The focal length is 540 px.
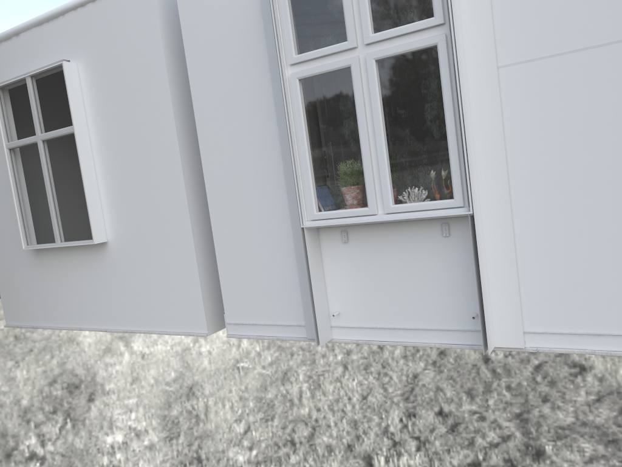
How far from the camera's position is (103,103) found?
444 cm

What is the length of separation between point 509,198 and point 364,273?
3.32 feet

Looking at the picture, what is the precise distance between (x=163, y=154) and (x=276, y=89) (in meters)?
1.17

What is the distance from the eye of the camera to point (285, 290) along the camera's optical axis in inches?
150

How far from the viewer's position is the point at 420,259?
326 centimetres

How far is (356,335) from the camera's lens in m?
3.56

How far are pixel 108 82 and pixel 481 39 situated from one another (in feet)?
9.75

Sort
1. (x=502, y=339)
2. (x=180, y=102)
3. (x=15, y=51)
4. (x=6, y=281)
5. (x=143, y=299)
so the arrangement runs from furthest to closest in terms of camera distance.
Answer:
(x=6, y=281), (x=15, y=51), (x=143, y=299), (x=180, y=102), (x=502, y=339)

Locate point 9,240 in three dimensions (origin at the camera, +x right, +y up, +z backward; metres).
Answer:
(-3.04, -0.09, -5.43)

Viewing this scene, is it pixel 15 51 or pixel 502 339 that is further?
pixel 15 51

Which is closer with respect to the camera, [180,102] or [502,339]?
[502,339]

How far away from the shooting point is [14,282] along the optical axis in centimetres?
549

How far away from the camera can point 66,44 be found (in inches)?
179

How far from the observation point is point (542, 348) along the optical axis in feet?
9.73

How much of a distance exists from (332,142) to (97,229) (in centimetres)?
240

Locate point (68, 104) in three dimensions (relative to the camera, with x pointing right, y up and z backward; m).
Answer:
(-2.93, 1.53, -6.49)

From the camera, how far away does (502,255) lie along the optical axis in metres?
2.99

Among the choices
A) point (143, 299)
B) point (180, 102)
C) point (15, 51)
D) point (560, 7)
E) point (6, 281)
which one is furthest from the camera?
point (6, 281)

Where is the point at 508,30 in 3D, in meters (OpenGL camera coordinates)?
(1.03, 1.05, -2.82)

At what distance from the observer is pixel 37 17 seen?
469 cm

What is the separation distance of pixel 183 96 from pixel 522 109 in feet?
8.28

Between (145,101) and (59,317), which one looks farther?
(59,317)

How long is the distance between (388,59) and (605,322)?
6.01 feet
